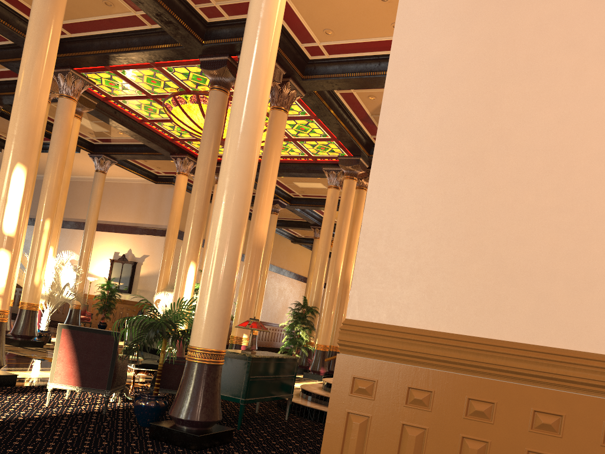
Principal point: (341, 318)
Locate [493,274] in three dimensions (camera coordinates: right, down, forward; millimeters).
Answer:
(771, -227, 2649)

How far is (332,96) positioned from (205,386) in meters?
7.96

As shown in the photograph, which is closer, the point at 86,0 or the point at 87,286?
the point at 86,0

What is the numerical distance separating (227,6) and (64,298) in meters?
7.57

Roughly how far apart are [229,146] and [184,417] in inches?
103

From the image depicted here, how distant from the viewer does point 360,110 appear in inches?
447

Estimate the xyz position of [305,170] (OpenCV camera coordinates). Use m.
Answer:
(-1.18, -4.46, 15.47)

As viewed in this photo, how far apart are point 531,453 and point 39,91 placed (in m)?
6.92

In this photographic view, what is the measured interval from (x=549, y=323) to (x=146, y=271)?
20.1 m

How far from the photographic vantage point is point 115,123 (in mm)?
13680

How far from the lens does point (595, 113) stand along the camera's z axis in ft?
8.33

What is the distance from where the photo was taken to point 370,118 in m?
11.7

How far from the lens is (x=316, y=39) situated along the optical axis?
8.82 metres

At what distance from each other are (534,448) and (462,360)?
0.54 metres

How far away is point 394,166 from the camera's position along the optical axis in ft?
9.52

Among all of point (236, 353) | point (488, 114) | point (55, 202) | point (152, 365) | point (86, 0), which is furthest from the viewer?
point (55, 202)

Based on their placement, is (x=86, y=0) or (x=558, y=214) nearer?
(x=558, y=214)

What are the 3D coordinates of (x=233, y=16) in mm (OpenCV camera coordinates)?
(-1899, -5019, 8549)

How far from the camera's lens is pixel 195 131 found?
12.7 m

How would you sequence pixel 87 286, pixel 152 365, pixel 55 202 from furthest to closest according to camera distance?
pixel 87 286 → pixel 55 202 → pixel 152 365

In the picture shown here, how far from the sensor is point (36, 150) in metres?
6.37

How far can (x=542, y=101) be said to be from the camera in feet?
8.66

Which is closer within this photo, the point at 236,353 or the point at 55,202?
the point at 236,353
